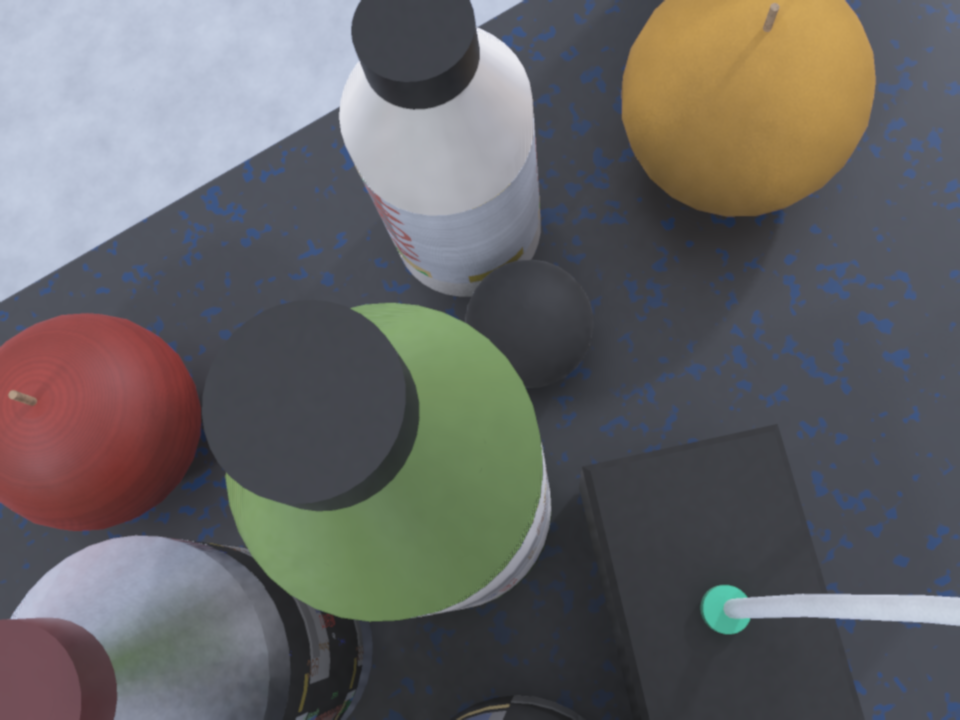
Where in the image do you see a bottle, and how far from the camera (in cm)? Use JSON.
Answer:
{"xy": [443, 139], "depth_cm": 23.7}

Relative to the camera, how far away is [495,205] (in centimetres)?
26.7

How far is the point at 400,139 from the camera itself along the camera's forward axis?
0.783ft

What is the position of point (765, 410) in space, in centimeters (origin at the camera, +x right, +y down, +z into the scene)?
(9.8, 1.7, 31.5)

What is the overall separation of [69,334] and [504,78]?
0.501 feet

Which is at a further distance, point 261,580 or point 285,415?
point 261,580

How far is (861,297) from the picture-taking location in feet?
1.05

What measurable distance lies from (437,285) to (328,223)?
0.05m

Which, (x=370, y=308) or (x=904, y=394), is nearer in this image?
(x=370, y=308)

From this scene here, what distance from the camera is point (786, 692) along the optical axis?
0.780ft

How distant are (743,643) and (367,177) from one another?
0.529 feet

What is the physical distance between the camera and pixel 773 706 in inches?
9.33

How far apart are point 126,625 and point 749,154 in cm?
21.0

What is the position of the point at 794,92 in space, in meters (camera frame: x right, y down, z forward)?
(0.091, -0.078, 0.267)

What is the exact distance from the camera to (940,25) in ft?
1.13

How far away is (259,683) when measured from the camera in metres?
0.20

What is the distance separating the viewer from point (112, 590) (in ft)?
0.62

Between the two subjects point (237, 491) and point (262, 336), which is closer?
point (262, 336)
